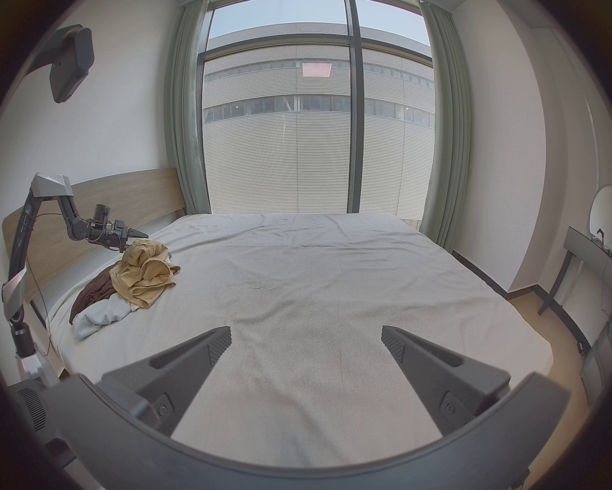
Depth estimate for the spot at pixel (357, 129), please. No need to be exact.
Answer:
113 centimetres
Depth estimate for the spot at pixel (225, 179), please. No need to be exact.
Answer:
145 centimetres
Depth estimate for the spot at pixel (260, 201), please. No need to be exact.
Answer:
154 centimetres
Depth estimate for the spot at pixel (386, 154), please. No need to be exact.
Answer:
123 centimetres
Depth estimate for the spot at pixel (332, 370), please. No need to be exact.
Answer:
27 centimetres
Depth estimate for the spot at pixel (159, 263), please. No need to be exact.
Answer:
46 centimetres
